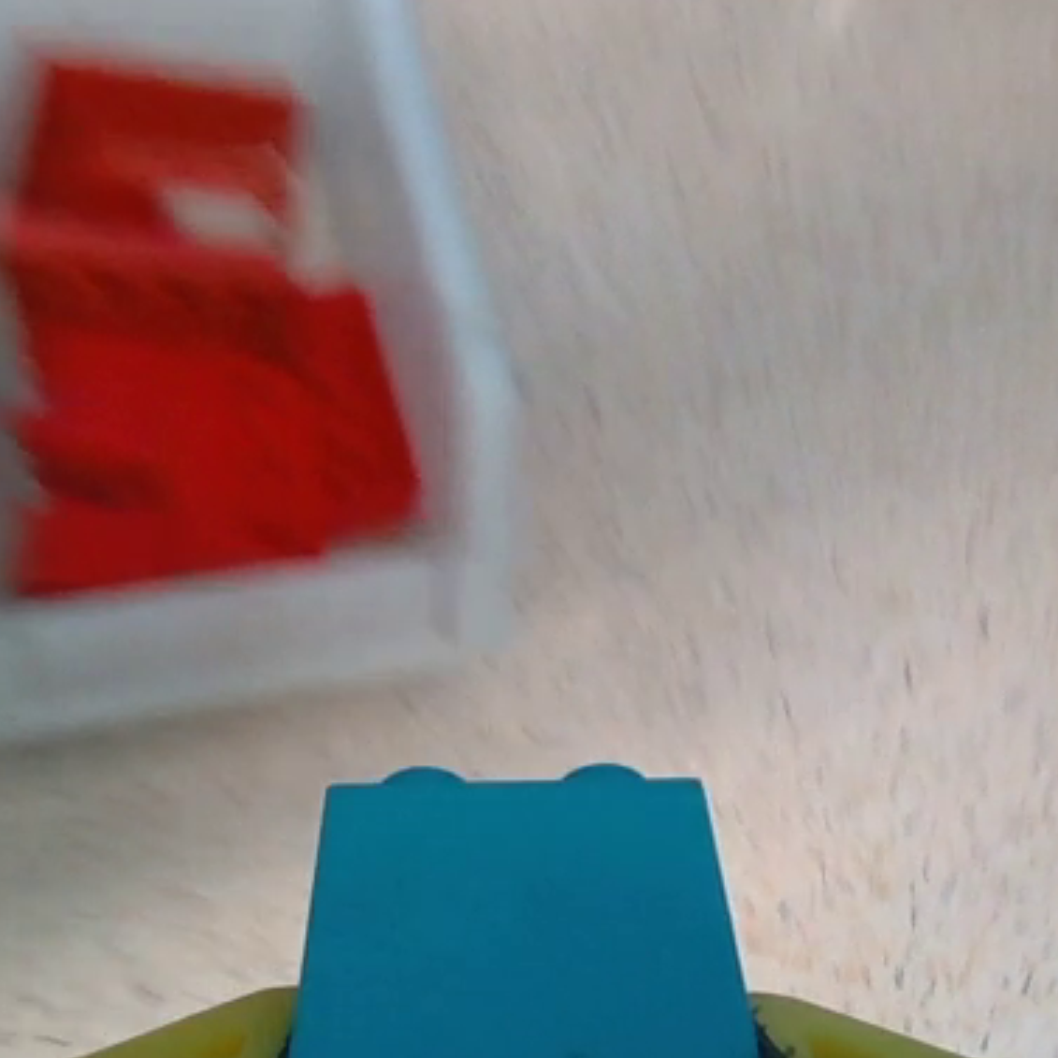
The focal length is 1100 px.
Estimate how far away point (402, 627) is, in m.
0.246
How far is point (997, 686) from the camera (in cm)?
31.4
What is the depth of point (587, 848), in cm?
8.7
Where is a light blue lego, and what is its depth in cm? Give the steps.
Location: (514, 949)
Endpoints: (294, 1030), (754, 1023)
Size in the image = sqrt((754 - 294)^2 + (1030 - 1023)^2) = 460 px
Actual size: about 3.2 cm
Distance = focal length * actual size / size in the image = 1100 * 3.2 / 460 = 7.7 cm
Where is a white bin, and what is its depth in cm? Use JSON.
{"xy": [203, 669], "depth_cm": 23.5}
